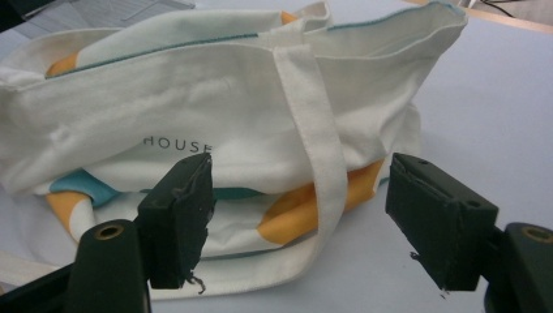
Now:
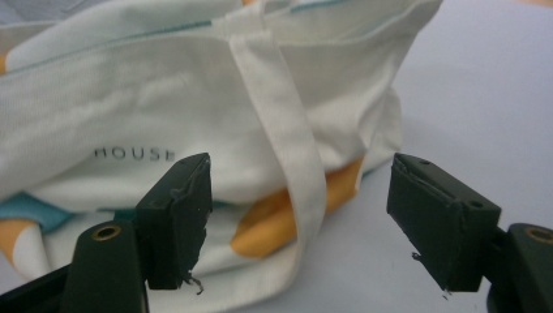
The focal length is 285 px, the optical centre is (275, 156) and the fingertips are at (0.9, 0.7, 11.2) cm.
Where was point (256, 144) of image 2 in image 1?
[287, 142]
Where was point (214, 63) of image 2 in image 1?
[256, 69]
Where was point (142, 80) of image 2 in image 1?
[194, 80]
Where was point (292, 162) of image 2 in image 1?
[319, 158]
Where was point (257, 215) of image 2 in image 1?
[282, 208]
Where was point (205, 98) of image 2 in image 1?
[245, 100]
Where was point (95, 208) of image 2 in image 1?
[139, 189]
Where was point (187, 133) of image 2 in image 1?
[226, 130]
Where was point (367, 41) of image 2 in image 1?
[392, 58]
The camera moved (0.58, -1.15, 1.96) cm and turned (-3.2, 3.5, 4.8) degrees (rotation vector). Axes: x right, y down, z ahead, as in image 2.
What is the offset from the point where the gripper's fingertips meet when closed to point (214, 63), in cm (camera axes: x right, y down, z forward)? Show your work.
In image 1: (256, 69)
Lens distortion: small
Without the rotation = (256, 69) rotated by (3.2, -3.5, -4.8) degrees = (230, 53)
Shift in x = 230 - 214 = 16 px
Pixels from centre = 230 - 275 = -45 px
Depth = (focal length * move right - pixels from centre * move ahead) / shift = (285 * 0.58 - (-45) * 1.96) / 16 = (165.3 - (-88.2)) / 16 = 253.5 / 16 = 15.8 cm
Right of the camera = (x - centre x) * depth / focal length = (214 - 275) * 15.8 / 285 = -3.4 cm
Down from the camera = (y - centre y) * depth / focal length = (63 - 156) * 15.8 / 285 = -5.2 cm
From the fingertips = (right, down, depth) - fingertips = (-3.4, -5.2, 15.8) - (0.9, 0.7, 11.2) = (-4.3, -5.9, 4.6) cm
Between the fingers? no
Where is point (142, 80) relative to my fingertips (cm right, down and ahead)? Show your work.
In image 1: (194, 80)
Lens distortion: small
Without the rotation = (194, 80) rotated by (3.2, -3.5, -4.8) degrees = (166, 69)
Shift in x = 166 - 142 = 24 px
Pixels from centre = 166 - 275 = -109 px
Depth = (focal length * move right - pixels from centre * move ahead) / shift = (285 * 0.58 - (-109) * 1.96) / 24 = (165.3 - (-213.64)) / 24 = 378.94 / 24 = 15.8 cm
Right of the camera: about -7.5 cm
Down from the camera: about -4.3 cm
From the fingertips = (right, down, depth) - fingertips = (-7.5, -4.3, 15.8) - (0.9, 0.7, 11.2) = (-8.4, -5.0, 4.6) cm
Between the fingers? no
